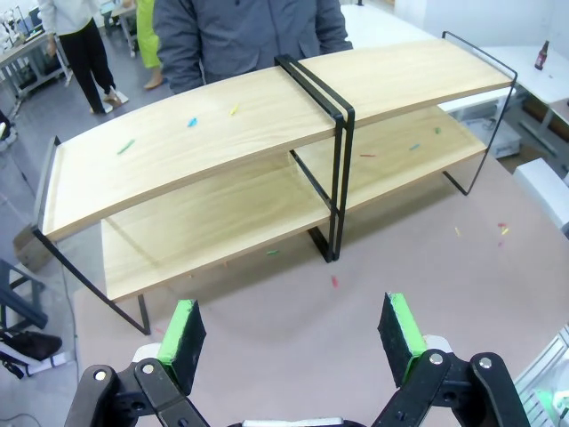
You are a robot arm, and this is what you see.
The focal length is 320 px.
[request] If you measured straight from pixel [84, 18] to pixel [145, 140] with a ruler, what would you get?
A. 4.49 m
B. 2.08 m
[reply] B. 2.08 m
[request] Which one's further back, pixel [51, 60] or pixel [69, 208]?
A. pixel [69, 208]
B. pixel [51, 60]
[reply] B. pixel [51, 60]
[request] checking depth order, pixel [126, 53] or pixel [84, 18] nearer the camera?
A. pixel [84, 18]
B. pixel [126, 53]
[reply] A. pixel [84, 18]
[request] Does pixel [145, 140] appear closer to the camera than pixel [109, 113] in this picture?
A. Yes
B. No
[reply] A. Yes
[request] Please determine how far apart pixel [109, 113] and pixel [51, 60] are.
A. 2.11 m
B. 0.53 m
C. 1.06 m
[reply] A. 2.11 m
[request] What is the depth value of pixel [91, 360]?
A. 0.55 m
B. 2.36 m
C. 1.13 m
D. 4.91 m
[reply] A. 0.55 m
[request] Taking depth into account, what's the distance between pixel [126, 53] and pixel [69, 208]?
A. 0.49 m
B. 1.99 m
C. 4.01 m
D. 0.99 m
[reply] C. 4.01 m
